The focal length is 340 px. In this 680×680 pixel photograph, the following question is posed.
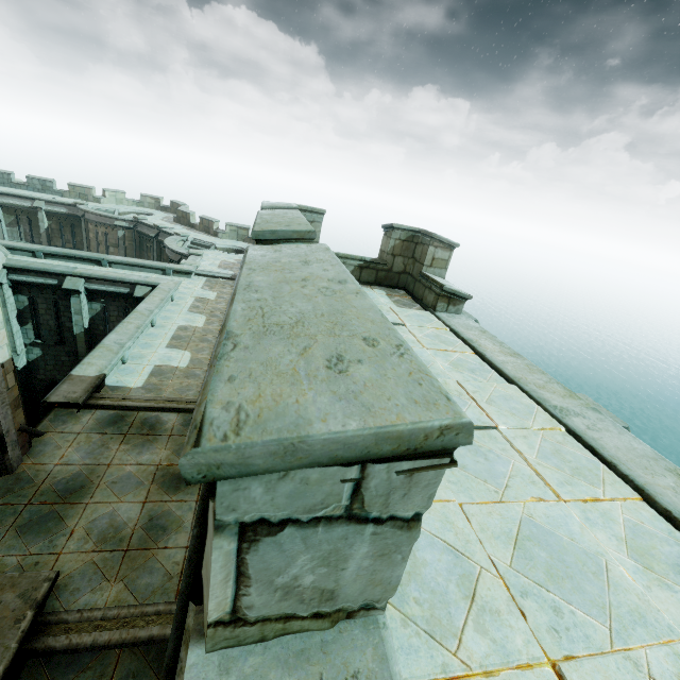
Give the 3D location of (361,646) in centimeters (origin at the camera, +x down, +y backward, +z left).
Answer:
(93, -103, -7)

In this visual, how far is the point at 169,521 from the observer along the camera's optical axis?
6637 mm

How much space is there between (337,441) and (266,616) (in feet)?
2.25

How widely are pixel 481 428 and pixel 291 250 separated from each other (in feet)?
8.06

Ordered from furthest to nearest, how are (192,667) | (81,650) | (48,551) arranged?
1. (48,551)
2. (81,650)
3. (192,667)

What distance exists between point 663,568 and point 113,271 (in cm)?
2343

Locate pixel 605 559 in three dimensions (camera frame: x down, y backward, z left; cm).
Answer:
(142, -220, -171)

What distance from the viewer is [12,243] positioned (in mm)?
18594

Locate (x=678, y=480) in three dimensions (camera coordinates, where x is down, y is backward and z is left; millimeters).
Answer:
(1264, -3053, -3038)

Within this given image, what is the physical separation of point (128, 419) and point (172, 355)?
404 cm

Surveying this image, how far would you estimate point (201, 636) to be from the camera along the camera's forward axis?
1.05m

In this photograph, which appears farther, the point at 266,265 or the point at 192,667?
the point at 266,265

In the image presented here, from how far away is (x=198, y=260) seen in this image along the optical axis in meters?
23.2

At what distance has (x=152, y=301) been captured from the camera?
15.2m

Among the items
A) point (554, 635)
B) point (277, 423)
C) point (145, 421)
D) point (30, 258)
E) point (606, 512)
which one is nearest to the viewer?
point (277, 423)

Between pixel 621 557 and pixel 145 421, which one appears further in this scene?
pixel 145 421

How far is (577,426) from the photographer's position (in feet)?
11.8

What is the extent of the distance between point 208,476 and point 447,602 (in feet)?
5.58

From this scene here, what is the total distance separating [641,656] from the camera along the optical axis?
169 cm

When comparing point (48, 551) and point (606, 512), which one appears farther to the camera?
point (48, 551)

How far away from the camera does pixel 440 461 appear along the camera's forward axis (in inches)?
33.1

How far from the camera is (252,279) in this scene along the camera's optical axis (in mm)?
1779

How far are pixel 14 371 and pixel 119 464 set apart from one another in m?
2.78
